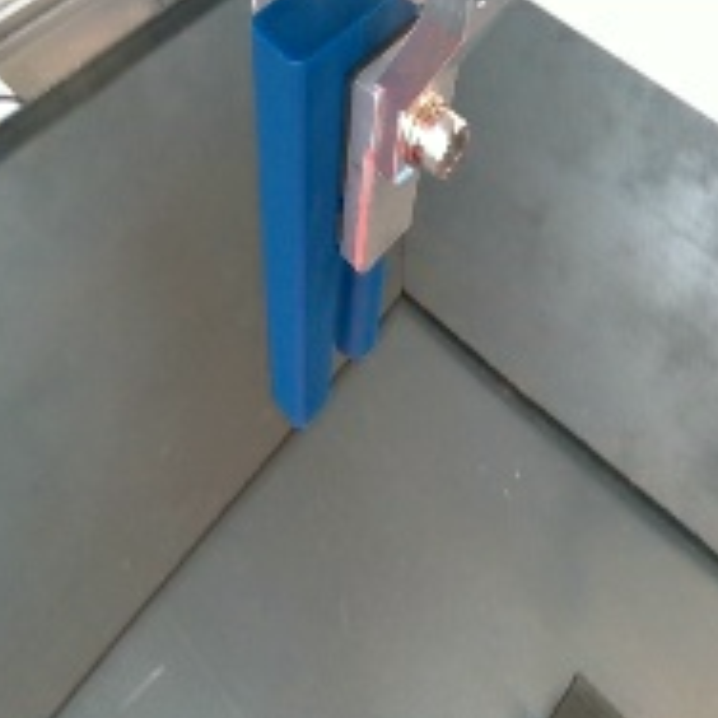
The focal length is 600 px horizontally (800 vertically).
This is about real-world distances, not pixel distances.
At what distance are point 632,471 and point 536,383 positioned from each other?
0.073m

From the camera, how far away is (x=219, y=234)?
0.384 m

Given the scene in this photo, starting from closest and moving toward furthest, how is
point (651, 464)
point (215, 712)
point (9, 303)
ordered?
point (9, 303) < point (215, 712) < point (651, 464)

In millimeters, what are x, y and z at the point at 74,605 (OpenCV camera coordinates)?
(-165, 107, 336)

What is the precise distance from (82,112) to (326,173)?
0.266 meters

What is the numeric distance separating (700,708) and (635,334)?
170mm

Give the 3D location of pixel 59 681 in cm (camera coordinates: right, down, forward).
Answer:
(-17.2, 13.9, 33.2)

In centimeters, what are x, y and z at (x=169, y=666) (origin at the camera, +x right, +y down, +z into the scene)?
(-11.4, 13.9, 35.6)

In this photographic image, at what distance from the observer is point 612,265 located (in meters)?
0.419

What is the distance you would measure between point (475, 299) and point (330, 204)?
0.337 meters

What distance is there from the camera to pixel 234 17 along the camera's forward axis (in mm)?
384

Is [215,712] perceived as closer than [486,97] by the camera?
Yes

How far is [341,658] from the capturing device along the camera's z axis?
0.365 m

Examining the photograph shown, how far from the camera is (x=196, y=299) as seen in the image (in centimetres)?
37.5

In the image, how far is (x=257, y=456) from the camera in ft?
1.336

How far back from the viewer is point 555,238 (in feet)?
1.426

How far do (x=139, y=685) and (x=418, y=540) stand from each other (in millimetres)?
185

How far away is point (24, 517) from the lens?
318 mm

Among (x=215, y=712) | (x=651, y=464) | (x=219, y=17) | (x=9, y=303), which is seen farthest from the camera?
(x=651, y=464)

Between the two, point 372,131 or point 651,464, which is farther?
point 651,464

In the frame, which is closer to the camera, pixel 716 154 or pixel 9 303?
pixel 9 303

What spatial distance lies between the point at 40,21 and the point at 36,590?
624mm

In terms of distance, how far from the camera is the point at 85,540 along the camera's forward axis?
0.339m
